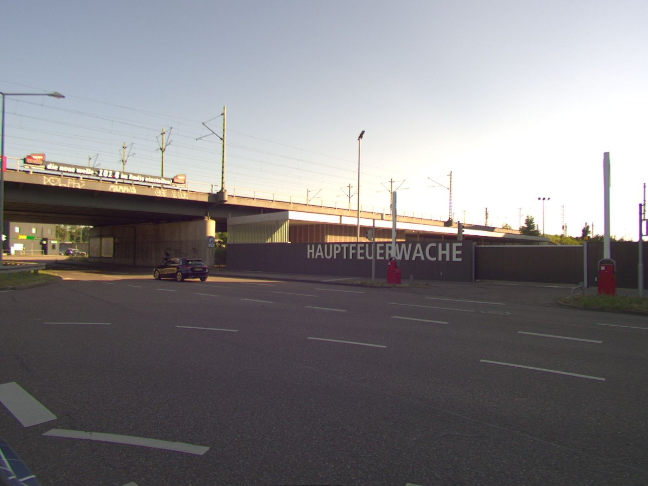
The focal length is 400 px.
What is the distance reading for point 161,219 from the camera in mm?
42783

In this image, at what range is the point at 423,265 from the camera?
2504cm

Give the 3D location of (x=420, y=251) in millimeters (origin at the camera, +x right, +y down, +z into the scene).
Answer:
(6009, 504, 25225)

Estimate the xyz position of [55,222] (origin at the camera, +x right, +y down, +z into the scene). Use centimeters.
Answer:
(-3186, -232, 4717)

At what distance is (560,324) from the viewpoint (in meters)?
9.73

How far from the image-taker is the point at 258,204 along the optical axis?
138 ft

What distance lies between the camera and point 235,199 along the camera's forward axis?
1588 inches

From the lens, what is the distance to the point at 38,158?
28686 mm

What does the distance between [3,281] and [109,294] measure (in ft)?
17.5

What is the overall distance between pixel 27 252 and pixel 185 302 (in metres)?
82.8

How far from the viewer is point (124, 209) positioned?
115 ft

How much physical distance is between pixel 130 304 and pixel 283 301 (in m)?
4.97

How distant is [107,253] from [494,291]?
160 ft

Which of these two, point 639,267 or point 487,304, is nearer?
point 487,304

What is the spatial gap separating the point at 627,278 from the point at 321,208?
1297 inches

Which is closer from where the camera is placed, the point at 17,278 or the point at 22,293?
the point at 22,293

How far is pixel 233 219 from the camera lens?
42.3m

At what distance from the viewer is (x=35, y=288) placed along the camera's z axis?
692 inches

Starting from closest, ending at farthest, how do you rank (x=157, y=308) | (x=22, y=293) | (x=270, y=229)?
(x=157, y=308) → (x=22, y=293) → (x=270, y=229)

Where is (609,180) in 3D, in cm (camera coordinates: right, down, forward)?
(1101, -235, 1586)

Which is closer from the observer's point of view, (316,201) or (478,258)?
(478,258)

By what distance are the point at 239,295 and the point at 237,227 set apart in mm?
21651

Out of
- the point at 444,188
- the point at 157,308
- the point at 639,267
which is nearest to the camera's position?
the point at 157,308
